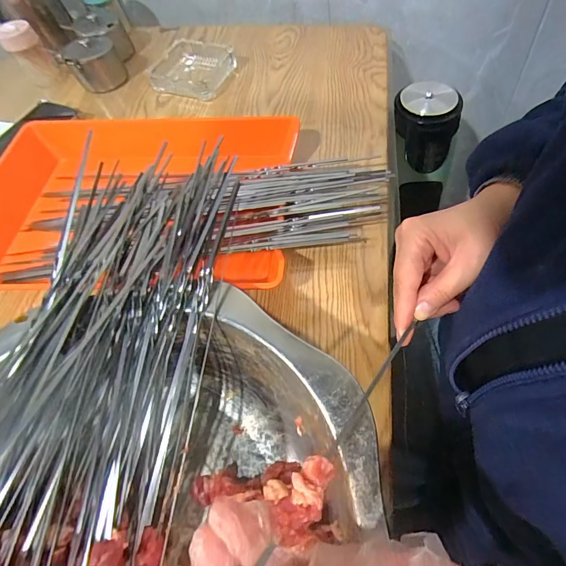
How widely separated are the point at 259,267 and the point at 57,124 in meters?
0.322

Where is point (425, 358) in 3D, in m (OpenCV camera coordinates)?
(0.172, 0.087, 0.427)

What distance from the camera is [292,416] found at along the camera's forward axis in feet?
1.014

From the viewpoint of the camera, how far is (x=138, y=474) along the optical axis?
30.1 cm

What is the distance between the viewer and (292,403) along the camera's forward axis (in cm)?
30.4

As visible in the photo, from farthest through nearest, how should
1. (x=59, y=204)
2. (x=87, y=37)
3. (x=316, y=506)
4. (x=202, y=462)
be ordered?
(x=87, y=37) > (x=59, y=204) > (x=202, y=462) > (x=316, y=506)

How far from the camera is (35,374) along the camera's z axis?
0.977ft

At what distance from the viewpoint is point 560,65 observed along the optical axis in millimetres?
635

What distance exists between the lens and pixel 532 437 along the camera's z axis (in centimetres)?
19.5

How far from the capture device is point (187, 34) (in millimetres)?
664

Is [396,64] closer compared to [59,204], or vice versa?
[59,204]

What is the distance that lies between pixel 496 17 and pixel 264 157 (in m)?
0.564

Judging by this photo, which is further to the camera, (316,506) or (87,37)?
(87,37)

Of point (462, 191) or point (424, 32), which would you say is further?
point (462, 191)

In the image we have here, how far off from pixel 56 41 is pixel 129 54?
0.406ft

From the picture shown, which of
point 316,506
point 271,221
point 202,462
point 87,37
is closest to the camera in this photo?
point 316,506

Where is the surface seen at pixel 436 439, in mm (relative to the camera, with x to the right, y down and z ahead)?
(168, 166, 395)

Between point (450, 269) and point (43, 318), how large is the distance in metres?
0.303

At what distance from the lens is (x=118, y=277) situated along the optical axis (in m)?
0.329

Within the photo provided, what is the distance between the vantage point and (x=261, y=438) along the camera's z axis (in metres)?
0.330

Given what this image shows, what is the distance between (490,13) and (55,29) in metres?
0.762

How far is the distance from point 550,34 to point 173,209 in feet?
2.584

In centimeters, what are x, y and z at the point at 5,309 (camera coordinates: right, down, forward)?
(-27.3, 2.1, 43.5)
